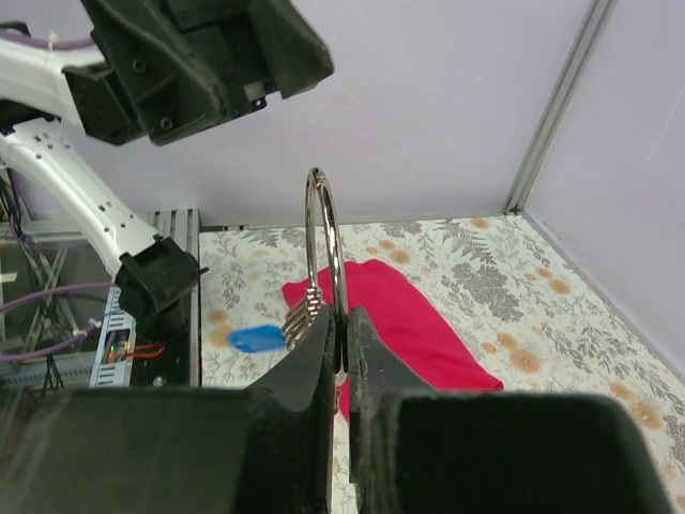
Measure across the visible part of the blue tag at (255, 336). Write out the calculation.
Real span ≈ 3.9 cm
Endpoints: (254, 326), (259, 352)
Apparent span = √((259 - 254)² + (352 - 326)²) = 26 px
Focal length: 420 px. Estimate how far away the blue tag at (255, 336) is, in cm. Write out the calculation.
Distance from the camera = focal length · real span / apparent span = 420 · 3.9 / 26 = 63.0 cm
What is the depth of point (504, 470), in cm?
3.0
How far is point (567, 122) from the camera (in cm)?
84.6
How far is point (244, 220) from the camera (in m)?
0.87
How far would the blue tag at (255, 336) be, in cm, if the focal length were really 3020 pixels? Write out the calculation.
Distance from the camera = focal length · real span / apparent span = 3020 · 3.9 / 26 = 453.0 cm
